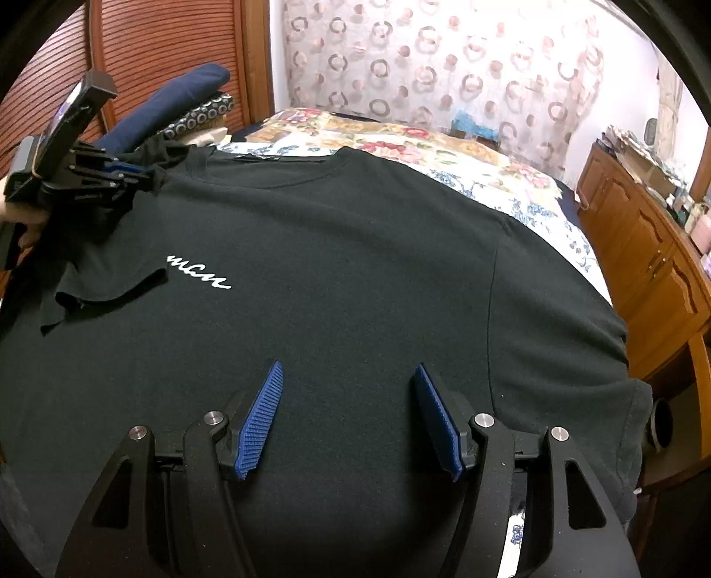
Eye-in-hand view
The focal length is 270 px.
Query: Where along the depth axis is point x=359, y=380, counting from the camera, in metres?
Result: I'd say 0.121 metres.
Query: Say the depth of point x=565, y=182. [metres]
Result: Roughly 1.398 metres from the viewpoint.
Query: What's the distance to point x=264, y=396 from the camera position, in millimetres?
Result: About 93 millimetres.
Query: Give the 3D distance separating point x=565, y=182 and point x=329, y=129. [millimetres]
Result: Roughly 1700 millimetres.
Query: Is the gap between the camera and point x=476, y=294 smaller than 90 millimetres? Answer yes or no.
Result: no
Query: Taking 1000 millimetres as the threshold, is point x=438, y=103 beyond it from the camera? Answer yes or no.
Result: yes
